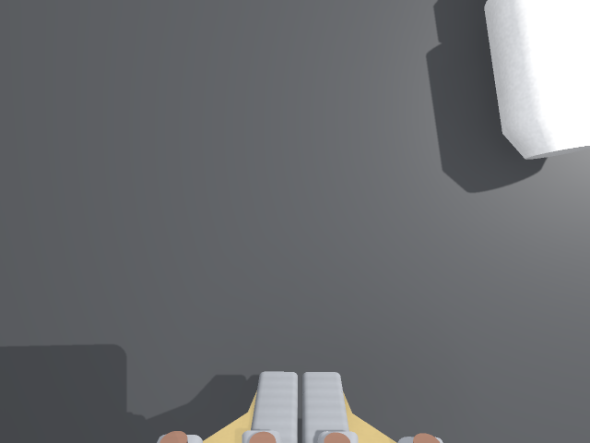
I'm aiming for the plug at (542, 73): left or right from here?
For the plug at (542, 73), it's right.

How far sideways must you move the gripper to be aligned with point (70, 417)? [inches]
Estimate: 3.0 in left.

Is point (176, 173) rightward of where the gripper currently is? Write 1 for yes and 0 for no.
0

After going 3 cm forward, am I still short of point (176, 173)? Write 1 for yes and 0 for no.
1

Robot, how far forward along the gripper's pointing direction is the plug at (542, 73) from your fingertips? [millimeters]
I'd say 8 mm.

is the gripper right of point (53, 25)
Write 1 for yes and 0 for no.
1

